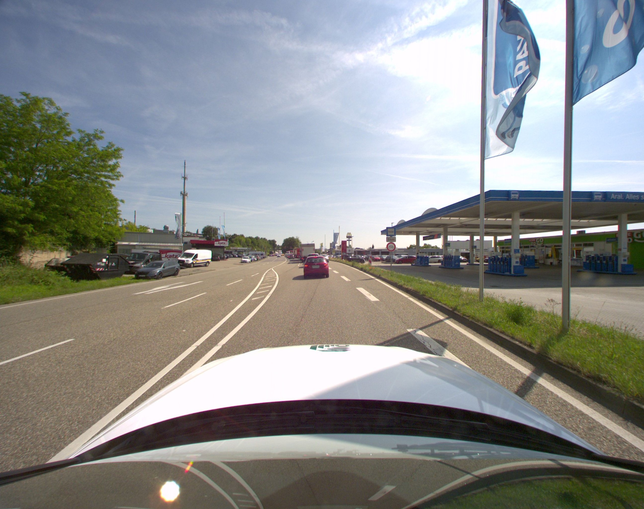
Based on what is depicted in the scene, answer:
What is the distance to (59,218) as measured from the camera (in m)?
18.0

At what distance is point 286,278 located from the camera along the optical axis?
1632 cm

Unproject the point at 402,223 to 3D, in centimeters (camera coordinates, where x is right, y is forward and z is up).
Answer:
(974, 3103, 371)

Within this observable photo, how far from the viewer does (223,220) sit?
61.8m

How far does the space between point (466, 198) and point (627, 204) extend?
10.5m

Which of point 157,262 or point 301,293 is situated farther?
point 157,262

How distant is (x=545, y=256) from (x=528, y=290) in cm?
2932

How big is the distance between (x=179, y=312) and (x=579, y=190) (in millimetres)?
22652

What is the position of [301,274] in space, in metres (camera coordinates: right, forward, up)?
(-1.96, 19.27, -1.72)

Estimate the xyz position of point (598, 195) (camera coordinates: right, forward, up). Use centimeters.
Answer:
(1718, 1523, 360)

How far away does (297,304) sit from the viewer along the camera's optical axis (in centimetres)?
749

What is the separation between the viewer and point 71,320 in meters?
6.68

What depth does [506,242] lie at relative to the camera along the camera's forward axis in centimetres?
1998

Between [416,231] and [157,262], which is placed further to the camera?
[416,231]

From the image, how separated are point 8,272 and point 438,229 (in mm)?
39266

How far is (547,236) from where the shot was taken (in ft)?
107

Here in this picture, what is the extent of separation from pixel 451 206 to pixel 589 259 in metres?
14.1

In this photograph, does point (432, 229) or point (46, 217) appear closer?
point (46, 217)

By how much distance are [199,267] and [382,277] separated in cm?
3081

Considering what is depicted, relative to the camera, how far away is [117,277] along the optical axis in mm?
19068

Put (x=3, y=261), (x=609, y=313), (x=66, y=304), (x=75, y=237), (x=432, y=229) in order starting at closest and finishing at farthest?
(x=609, y=313), (x=66, y=304), (x=3, y=261), (x=75, y=237), (x=432, y=229)

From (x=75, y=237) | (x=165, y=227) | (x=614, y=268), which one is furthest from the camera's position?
(x=165, y=227)

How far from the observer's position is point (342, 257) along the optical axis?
50291 millimetres
